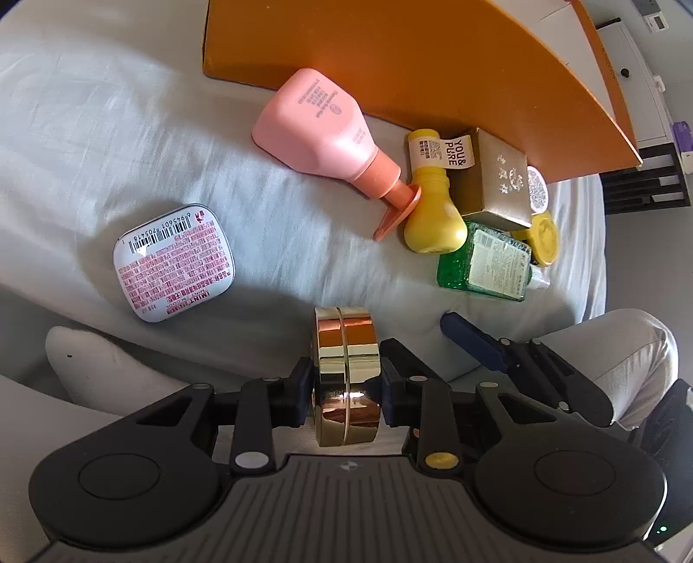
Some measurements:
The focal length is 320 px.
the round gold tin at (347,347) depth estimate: 0.126 m
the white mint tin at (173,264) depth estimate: 0.132 m
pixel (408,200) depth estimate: 0.180 m
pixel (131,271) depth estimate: 0.123 m
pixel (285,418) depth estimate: 0.099 m
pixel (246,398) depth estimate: 0.088 m
